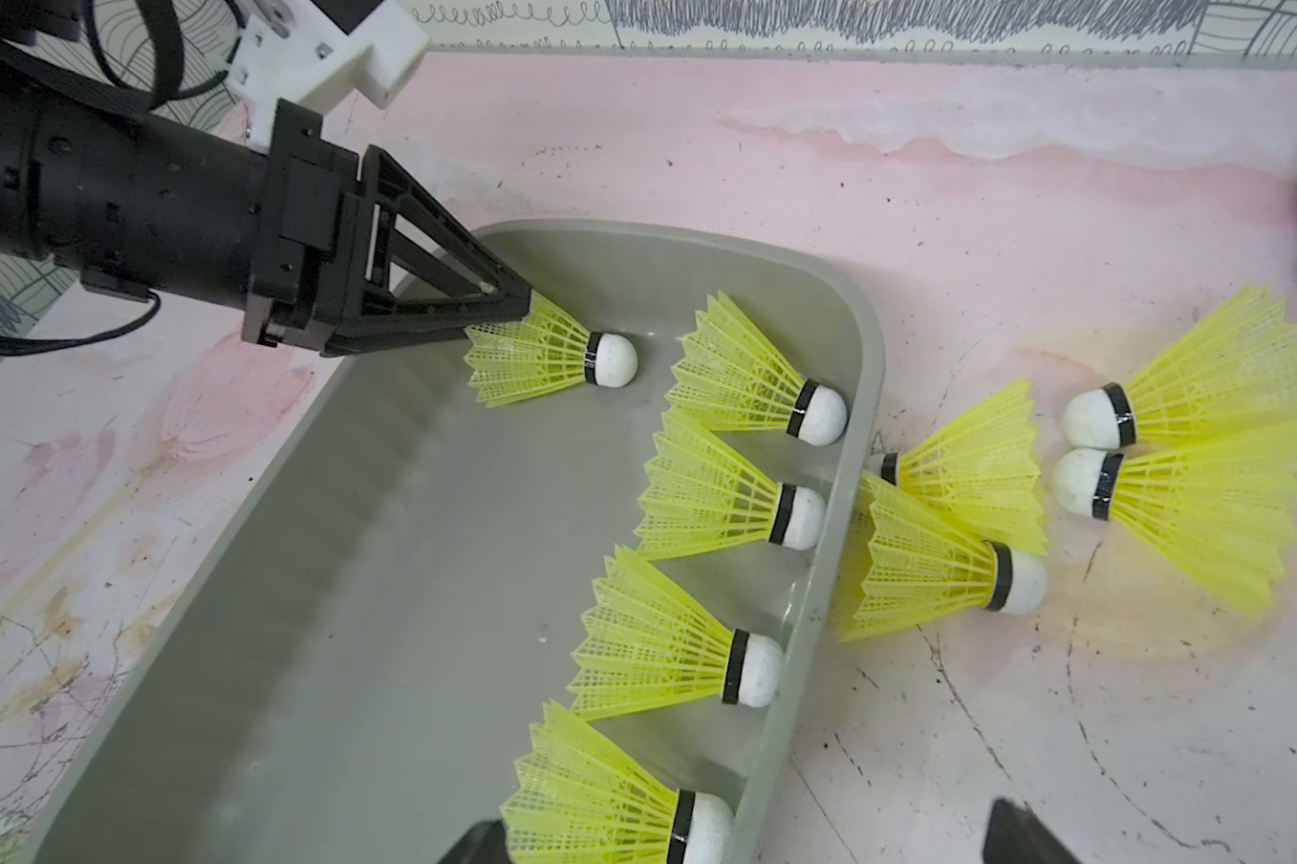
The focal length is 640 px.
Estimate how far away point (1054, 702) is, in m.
0.24
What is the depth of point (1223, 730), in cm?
22.7
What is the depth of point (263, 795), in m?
0.29
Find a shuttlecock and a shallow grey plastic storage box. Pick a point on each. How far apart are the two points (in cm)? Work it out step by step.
Shuttlecock: pixel (743, 388), depth ≈ 28.5 cm
Shallow grey plastic storage box: pixel (309, 739), depth ≈ 29.4 cm
Gap across the image ≈ 24.8 cm
Depth gap = 29.4 − 28.5 = 0.9 cm
Total distance = √(gap across the image² + depth gap²) = √(24.8² + 0.9²) = 24.8 cm
